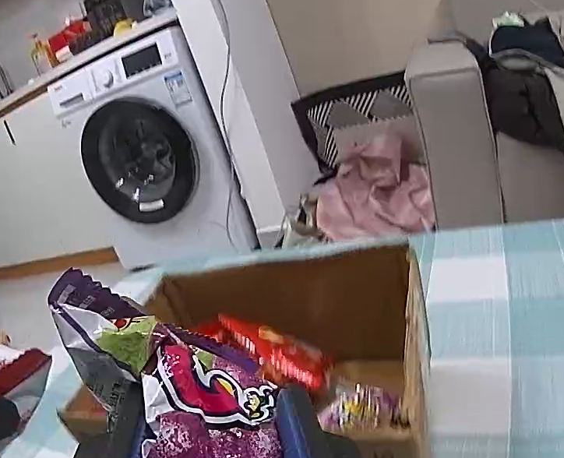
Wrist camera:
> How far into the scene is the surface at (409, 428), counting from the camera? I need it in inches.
~6.5in
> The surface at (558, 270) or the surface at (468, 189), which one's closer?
the surface at (558, 270)
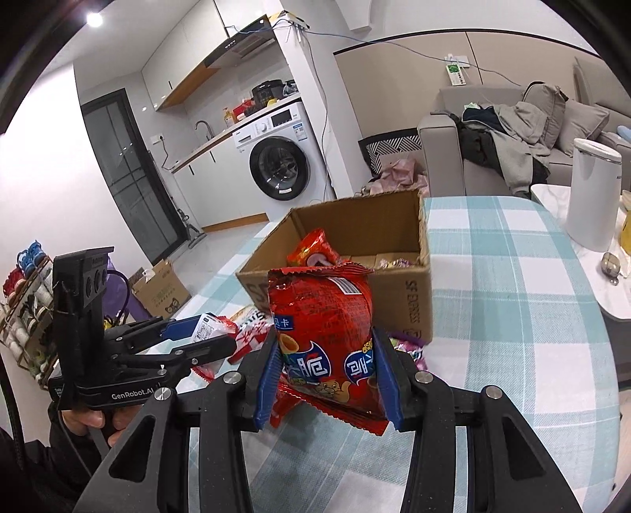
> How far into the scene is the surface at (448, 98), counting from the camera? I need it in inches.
~49.8in
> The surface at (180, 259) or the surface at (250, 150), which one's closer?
the surface at (250, 150)
